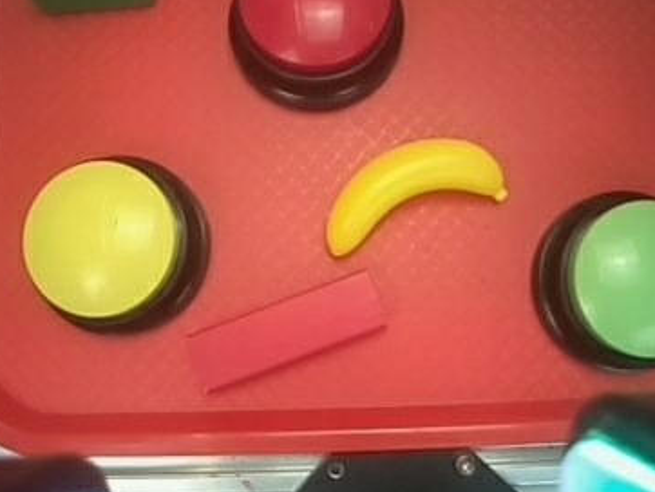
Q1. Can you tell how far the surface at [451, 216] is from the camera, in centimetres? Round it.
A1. 29 cm

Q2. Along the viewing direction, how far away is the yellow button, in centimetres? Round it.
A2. 26 cm

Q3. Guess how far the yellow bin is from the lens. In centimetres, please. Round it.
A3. Yellow bin not visible

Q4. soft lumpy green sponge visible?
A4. No

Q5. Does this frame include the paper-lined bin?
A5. No

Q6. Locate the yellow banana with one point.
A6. [408, 187]

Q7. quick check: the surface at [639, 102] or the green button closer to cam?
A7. The green button

